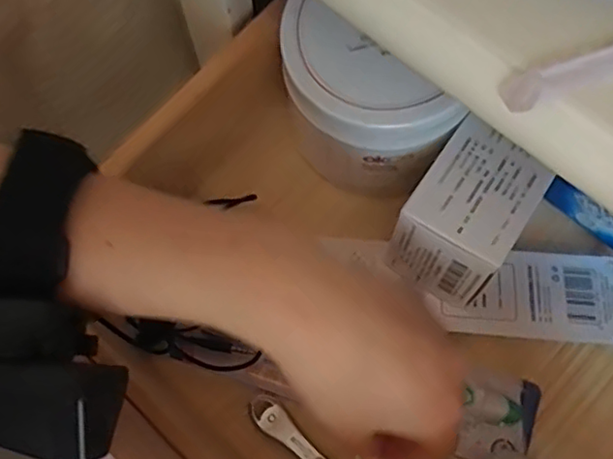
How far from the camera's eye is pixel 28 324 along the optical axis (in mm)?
179

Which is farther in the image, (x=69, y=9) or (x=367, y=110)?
(x=69, y=9)

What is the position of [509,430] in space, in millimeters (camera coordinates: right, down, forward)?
(110, 109, 328)

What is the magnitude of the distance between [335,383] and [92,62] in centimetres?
24.9

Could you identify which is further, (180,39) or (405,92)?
(180,39)

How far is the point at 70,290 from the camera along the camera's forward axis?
0.195 metres

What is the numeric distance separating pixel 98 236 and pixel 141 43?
0.697 ft

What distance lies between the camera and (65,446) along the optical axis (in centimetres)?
17.6

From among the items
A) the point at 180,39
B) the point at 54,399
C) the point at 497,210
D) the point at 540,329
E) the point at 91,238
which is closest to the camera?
the point at 54,399

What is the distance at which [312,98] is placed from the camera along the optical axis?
0.300 m

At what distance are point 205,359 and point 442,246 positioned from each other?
0.147m

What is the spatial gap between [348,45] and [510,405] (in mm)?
204

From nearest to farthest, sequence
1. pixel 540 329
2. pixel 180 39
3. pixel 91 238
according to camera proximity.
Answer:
pixel 91 238, pixel 540 329, pixel 180 39

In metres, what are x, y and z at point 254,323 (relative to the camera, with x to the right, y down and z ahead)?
(-0.018, 0.033, 0.210)

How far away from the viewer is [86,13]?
0.341 m

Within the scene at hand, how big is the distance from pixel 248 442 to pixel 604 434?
0.191 m

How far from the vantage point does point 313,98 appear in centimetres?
30.0

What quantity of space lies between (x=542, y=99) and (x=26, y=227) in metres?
0.158

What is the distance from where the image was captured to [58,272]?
0.188 metres

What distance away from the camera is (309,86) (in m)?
0.300

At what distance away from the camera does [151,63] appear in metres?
0.384

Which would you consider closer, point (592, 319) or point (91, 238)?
point (91, 238)

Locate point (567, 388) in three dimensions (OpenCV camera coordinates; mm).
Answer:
(144, 88, 336)
